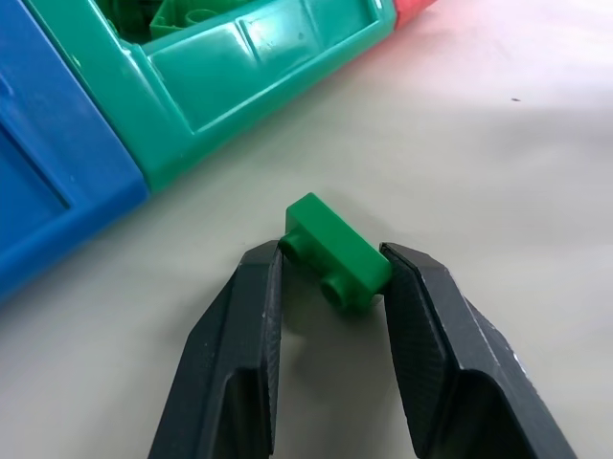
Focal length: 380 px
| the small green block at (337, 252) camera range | 8.7 cm |
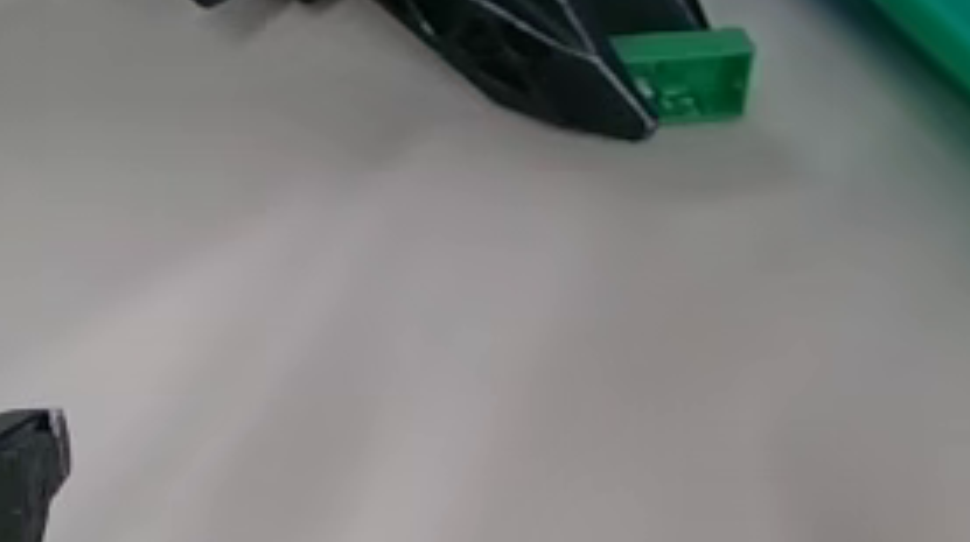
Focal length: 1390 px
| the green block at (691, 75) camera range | 26.7 cm |
